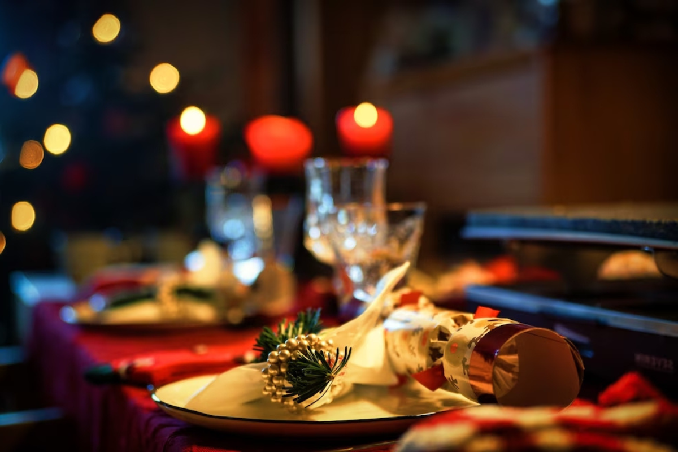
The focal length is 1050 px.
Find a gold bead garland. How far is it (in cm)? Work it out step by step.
Location: (282, 364)
Endpoints: (268, 395), (311, 333)
Span in the image = sqrt((311 - 268)^2 + (395 - 333)^2) = 75 px
Physical span ≈ 5.3 cm
Depth = focal length * physical span / span in the image = 1050 * 5.3 / 75 = 74.2 cm
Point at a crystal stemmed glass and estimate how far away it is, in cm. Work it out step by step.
Location: (338, 192)
Endpoints: (304, 244), (366, 158)
Span in the image = sqrt((366 - 304)^2 + (244 - 158)^2) = 106 px
Physical span ≈ 12.1 cm
Depth = focal length * physical span / span in the image = 1050 * 12.1 / 106 = 119.9 cm
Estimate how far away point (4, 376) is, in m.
1.614
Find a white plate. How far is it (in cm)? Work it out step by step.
Location: (314, 421)
Endpoints: (165, 411), (474, 405)
Span in the image = sqrt((474 - 165)^2 + (411 - 405)^2) = 309 px
Physical span ≈ 22.2 cm
Depth = focal length * physical span / span in the image = 1050 * 22.2 / 309 = 75.4 cm
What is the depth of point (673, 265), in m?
0.807
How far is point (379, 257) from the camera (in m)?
0.982
